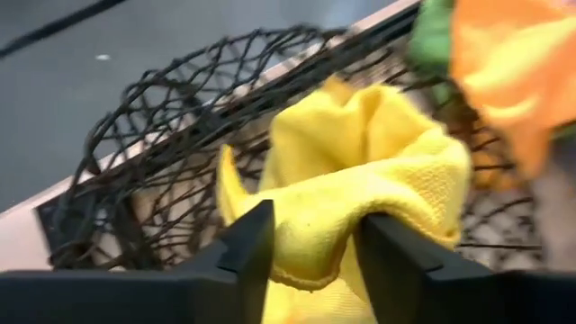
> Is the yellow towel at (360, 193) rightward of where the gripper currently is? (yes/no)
Yes
